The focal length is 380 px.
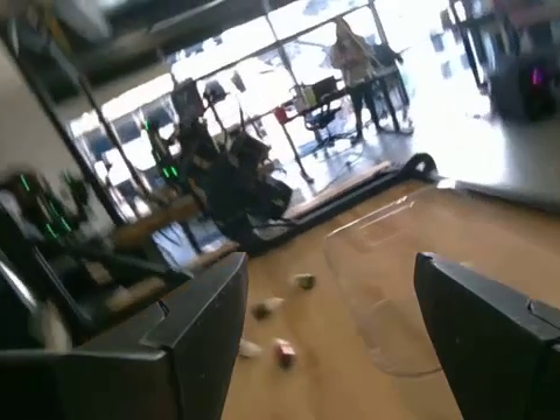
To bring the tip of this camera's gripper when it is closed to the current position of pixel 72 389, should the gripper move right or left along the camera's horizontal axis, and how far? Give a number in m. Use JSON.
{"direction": "left", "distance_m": 0.038}

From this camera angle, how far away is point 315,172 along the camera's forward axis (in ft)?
12.671

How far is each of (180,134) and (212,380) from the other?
611 millimetres

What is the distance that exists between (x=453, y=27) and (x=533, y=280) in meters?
4.156

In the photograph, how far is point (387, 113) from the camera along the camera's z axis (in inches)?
164.47

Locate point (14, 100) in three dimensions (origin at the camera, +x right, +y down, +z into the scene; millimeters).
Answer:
(-2079, -856, 3095)

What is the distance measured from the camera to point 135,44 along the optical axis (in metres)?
3.938

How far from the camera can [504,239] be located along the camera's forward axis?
46.0cm

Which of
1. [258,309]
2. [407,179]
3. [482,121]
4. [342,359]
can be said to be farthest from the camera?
[482,121]

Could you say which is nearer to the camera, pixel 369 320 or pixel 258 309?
pixel 369 320

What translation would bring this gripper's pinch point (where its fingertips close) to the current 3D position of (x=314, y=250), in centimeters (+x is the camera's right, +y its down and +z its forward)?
(4.5, 5.4, 57.3)

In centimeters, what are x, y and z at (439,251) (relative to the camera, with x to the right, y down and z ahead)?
(21.5, 5.6, 50.1)

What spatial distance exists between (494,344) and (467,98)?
4.465 metres

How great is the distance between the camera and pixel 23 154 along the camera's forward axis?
3.154 metres

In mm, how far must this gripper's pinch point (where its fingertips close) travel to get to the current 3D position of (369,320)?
360

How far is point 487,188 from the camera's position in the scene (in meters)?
0.575

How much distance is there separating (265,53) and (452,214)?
3.866 metres

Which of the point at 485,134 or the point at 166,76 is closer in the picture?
the point at 485,134

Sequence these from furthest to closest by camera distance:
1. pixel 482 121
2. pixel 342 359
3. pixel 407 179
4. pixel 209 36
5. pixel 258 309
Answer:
pixel 209 36, pixel 482 121, pixel 407 179, pixel 258 309, pixel 342 359

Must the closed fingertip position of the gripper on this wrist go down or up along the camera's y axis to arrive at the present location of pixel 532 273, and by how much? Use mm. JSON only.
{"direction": "down", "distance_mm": 49}

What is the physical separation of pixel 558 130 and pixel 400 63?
1831 millimetres

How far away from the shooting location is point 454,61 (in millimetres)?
3866

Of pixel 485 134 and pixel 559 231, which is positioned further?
pixel 485 134

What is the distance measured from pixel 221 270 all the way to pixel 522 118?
3.875 m

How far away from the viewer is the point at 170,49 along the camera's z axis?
401.7 cm

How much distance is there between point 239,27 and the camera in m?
4.026

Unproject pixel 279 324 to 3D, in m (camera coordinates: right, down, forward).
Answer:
(0.000, 0.155, 0.516)
